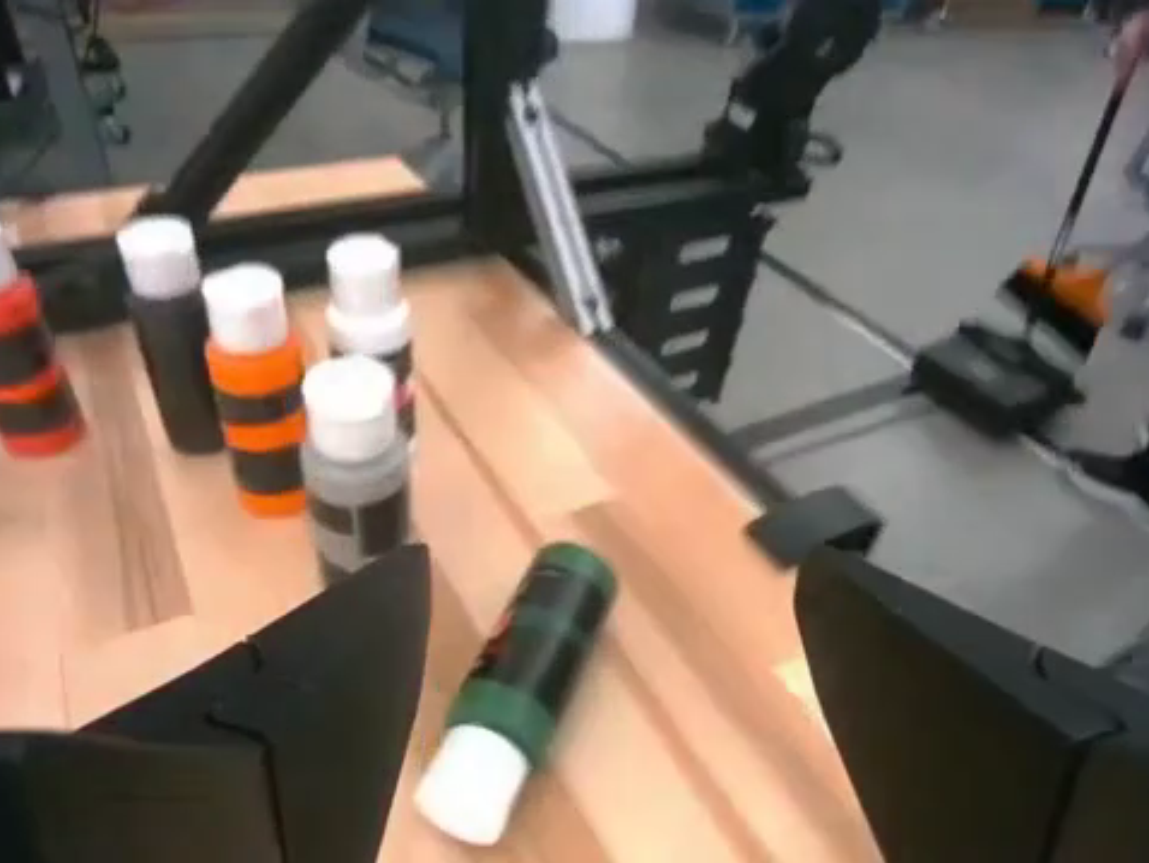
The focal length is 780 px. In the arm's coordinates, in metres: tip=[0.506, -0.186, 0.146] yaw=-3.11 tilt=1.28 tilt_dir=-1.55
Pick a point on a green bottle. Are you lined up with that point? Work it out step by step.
Green bottle: at (515, 695)
Spot straight below the gripper: below the picture
Error right in the picture ≈ -0.019 m
Error up in the picture ≈ 0.065 m
Picture right, in the arm's axes = (cos(yaw), sin(yaw)) = (cos(-3.11), sin(-3.11)) = (-1.000, -0.032)
Picture up, in the arm's axes = (-sin(yaw), cos(yaw)) = (0.032, -1.000)
Move = error right × picture right + error up × picture up = -0.019 × (-1.000, -0.032) + 0.065 × (0.032, -1.000) = (0.021, -0.064) m
Target = tip + move = (0.506, -0.186) + (0.021, -0.064) = (0.527, -0.250) m
Distance to move = √(0.021² + (-0.064)²) = 0.067 m
Lined up (within 0.02 m)? 0.067 ≥ 0.02, so no
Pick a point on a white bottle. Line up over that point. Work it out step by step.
White bottle: at (366, 311)
Spot straight below the gripper: below the picture
Error right in the picture ≈ -0.082 m
Error up in the picture ≈ 0.192 m
Picture right, in the arm's axes = (cos(yaw), sin(yaw)) = (cos(-3.11), sin(-3.11)) = (-1.000, -0.032)
Picture up, in the arm's axes = (-sin(yaw), cos(yaw)) = (0.032, -1.000)
Move = error right × picture right + error up × picture up = -0.082 × (-1.000, -0.032) + 0.192 × (0.032, -1.000) = (0.088, -0.189) m
Target = tip + move = (0.506, -0.186) + (0.088, -0.189) = (0.594, -0.375) m
Distance to move = √(0.088² + (-0.189)²) = 0.208 m
Lined up before moving (within 0.02 m)? 0.208 ≥ 0.02, so no
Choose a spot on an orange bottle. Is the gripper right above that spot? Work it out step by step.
Orange bottle: at (253, 347)
Spot straight below the gripper: below the picture
Error right in the picture ≈ -0.117 m
Error up in the picture ≈ 0.163 m
Picture right, in the arm's axes = (cos(yaw), sin(yaw)) = (cos(-3.11), sin(-3.11)) = (-1.000, -0.032)
Picture up, in the arm's axes = (-sin(yaw), cos(yaw)) = (0.032, -1.000)
Move = error right × picture right + error up × picture up = -0.117 × (-1.000, -0.032) + 0.163 × (0.032, -1.000) = (0.122, -0.159) m
Target = tip + move = (0.506, -0.186) + (0.122, -0.159) = (0.628, -0.345) m
Distance to move = √(0.122² + (-0.159)²) = 0.200 m
Lined up (within 0.02 m)? 0.200 ≥ 0.02, so no
